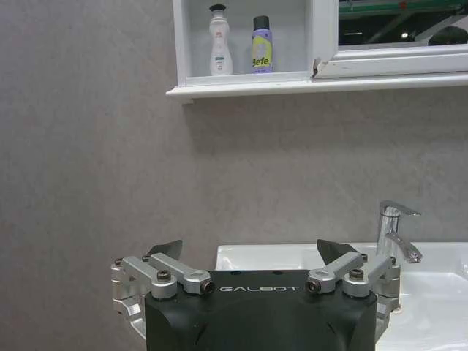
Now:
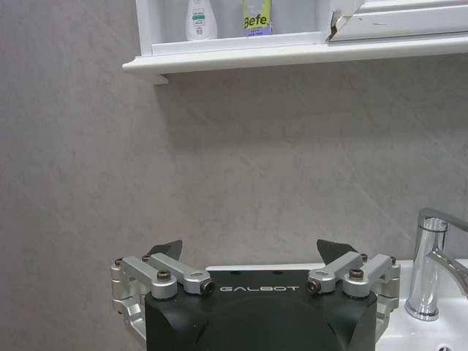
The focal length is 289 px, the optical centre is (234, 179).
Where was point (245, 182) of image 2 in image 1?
[251, 176]
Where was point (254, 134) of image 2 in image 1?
[258, 144]
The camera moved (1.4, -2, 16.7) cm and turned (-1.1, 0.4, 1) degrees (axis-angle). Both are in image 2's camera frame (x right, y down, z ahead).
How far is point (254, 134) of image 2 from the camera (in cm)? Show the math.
Match in image 1: (258, 144)
Lens distortion: small
Corrected for the turn = (258, 144) rotated by (1.1, -0.4, -1) degrees = (255, 138)
Shift in y = 138 - 134 = 4 px, too small to triangulate
Depth: about 37.5 cm
